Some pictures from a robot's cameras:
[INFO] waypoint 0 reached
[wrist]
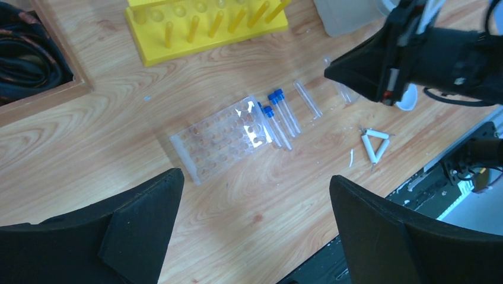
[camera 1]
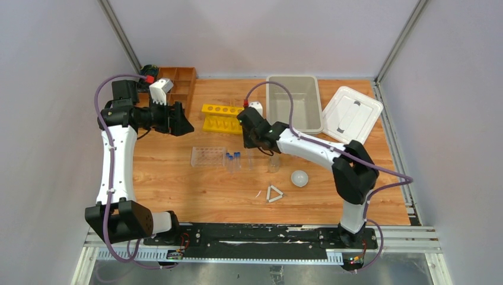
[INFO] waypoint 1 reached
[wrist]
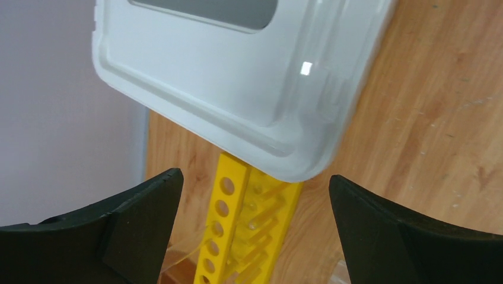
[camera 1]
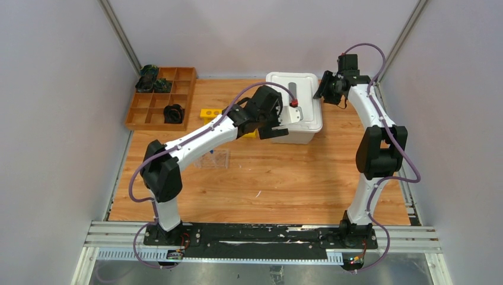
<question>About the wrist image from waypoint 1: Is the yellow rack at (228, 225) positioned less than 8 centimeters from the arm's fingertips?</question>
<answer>No.</answer>
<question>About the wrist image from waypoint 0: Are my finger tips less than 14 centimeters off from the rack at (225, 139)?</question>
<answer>No.</answer>
